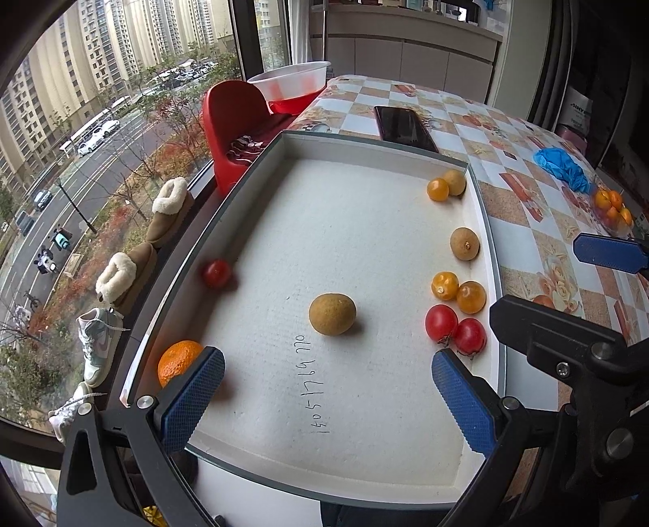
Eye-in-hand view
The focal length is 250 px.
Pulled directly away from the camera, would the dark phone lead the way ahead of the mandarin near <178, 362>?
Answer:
yes
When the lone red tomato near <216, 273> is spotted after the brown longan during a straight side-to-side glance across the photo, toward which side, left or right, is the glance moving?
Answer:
left
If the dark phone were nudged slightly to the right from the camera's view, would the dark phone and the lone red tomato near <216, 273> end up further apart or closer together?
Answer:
further apart
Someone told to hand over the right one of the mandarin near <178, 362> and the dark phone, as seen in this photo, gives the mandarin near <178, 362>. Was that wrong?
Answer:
yes
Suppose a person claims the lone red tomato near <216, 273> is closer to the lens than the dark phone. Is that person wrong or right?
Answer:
right
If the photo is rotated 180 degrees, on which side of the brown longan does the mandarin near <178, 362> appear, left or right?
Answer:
right
